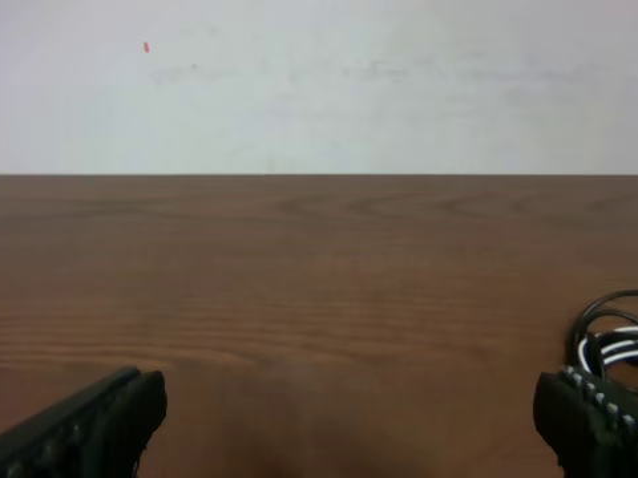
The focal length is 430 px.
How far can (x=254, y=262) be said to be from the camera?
43.6cm

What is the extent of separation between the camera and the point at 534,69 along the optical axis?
1.779 feet

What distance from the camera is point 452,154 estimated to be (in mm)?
600

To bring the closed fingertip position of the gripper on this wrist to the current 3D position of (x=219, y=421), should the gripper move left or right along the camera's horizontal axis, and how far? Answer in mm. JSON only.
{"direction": "left", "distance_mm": 70}

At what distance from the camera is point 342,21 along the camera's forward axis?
0.517m

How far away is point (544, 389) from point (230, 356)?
0.267 meters

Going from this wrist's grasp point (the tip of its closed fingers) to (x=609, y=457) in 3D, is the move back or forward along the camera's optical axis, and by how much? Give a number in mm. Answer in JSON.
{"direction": "back", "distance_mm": 23}

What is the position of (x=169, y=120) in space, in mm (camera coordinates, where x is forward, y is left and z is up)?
(576, 193, 155)

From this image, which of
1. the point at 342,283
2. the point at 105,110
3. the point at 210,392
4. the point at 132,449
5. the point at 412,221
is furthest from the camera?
the point at 105,110

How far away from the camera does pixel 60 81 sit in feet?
1.811

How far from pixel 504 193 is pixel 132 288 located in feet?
1.519

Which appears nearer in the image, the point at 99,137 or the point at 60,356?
the point at 60,356

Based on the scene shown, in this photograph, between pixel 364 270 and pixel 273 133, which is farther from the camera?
pixel 273 133

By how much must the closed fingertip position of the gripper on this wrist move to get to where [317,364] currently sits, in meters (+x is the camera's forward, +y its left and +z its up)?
(0.226, 0.007, -0.059)

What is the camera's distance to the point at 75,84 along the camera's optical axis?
0.554 metres

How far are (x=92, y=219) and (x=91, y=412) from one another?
48.7cm

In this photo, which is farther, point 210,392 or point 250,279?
point 250,279

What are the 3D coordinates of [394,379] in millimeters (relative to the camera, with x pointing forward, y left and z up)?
(308, -55, -101)

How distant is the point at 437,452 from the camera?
10.19 inches

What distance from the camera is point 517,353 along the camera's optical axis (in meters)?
0.324

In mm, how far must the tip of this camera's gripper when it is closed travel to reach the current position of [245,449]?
201

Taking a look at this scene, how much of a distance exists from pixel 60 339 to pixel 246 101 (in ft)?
1.149

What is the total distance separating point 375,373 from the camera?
0.312 meters

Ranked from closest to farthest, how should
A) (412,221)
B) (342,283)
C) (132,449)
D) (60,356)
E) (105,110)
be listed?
(132,449), (60,356), (342,283), (412,221), (105,110)

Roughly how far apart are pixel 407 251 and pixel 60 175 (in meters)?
0.485

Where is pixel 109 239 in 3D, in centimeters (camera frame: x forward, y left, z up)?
(47.4, 22.1, -0.1)

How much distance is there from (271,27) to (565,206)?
0.430 meters
